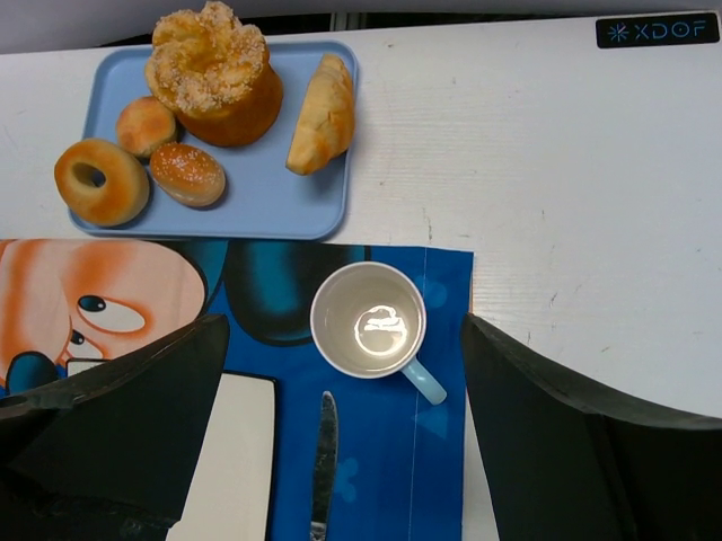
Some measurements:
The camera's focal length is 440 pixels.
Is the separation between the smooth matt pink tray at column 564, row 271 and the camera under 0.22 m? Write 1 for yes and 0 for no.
Not in this picture.
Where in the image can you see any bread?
column 216, row 73
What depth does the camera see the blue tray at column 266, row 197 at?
0.452 m.
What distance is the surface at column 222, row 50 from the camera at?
0.411 m.
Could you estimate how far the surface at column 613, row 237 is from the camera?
0.397 m.
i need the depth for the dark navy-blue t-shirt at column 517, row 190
Can't see any dark navy-blue t-shirt.
